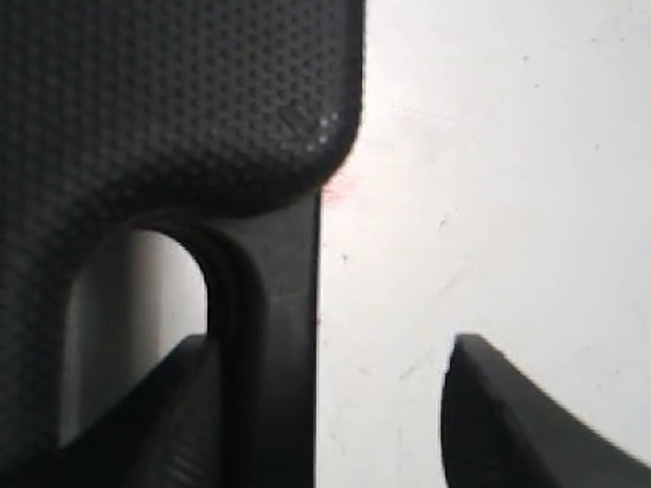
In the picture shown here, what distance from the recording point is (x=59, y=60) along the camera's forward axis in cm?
8.5

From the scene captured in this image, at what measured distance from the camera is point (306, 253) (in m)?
0.103

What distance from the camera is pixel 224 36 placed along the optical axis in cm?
9.3

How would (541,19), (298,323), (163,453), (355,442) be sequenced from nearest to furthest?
1. (163,453)
2. (298,323)
3. (355,442)
4. (541,19)

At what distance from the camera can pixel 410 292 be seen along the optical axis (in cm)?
17.5

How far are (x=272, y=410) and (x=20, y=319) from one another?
0.118ft

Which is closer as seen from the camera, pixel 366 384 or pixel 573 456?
pixel 573 456

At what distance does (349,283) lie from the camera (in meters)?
0.167

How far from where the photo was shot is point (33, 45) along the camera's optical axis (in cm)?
8.4

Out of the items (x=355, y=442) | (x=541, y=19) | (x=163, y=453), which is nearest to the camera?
(x=163, y=453)

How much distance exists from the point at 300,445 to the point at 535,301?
0.105 m

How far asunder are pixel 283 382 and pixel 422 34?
10.1 cm

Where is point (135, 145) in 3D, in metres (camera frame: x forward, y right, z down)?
(0.089, -0.022, -0.012)

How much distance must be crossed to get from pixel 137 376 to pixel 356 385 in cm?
4.9

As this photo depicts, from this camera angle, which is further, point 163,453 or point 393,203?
point 393,203

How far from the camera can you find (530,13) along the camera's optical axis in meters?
0.189

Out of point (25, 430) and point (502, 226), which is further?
point (502, 226)

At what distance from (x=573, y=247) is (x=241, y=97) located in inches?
5.18

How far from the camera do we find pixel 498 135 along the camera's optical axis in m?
0.186

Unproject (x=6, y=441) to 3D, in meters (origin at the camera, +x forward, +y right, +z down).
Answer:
(0.083, -0.034, 0.021)

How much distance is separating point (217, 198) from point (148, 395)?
0.026m

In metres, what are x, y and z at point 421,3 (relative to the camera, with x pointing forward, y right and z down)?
(0.173, 0.022, -0.056)

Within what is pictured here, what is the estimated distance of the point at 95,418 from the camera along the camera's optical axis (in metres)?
0.142
